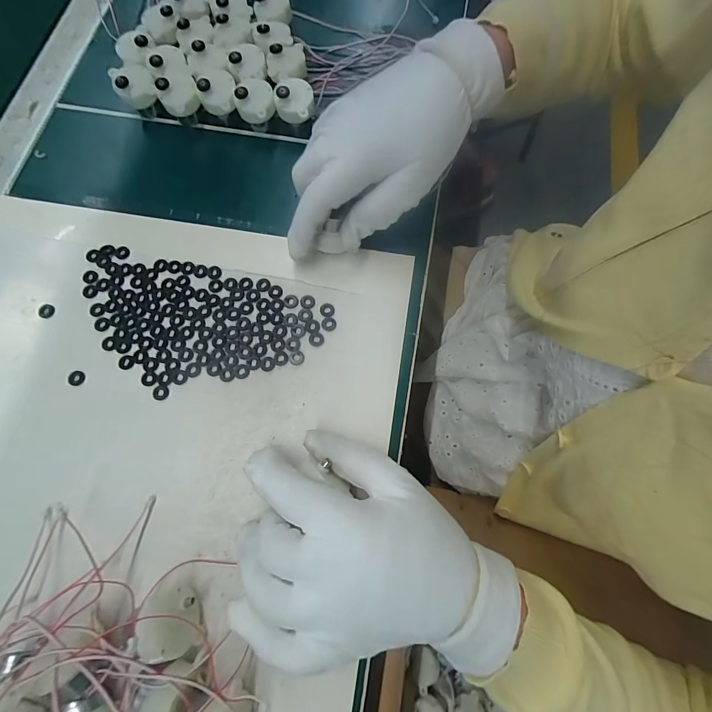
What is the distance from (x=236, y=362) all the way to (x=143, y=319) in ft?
0.257

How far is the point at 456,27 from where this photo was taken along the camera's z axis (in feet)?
0.681

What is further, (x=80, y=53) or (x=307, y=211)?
(x=80, y=53)

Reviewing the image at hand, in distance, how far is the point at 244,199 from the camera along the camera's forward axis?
0.284 m

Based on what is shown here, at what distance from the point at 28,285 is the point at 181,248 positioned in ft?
0.384

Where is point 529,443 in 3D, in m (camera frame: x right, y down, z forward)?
(0.166, 0.084, 0.326)

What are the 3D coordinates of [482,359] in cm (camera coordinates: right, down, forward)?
(13.2, 0.3, 35.6)

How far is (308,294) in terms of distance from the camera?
0.255 m

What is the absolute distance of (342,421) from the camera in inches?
9.02

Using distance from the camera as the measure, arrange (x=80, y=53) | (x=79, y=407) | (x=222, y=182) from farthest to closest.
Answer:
1. (x=80, y=53)
2. (x=222, y=182)
3. (x=79, y=407)

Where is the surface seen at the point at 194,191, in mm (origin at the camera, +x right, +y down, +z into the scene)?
(-135, -138, 285)

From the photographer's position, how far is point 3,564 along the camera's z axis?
209mm

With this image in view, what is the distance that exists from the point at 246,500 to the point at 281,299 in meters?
0.140

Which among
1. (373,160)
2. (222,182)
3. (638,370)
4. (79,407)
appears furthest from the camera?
(222,182)

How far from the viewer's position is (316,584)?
16.8cm

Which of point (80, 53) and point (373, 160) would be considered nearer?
point (373, 160)

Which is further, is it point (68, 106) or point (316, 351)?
point (68, 106)

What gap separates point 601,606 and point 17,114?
2.193ft

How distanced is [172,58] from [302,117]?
125 mm

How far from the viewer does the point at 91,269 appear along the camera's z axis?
0.260 metres

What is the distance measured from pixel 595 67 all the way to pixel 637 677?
41.7 centimetres

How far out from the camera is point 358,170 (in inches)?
8.29

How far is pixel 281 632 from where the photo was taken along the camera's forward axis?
0.170m
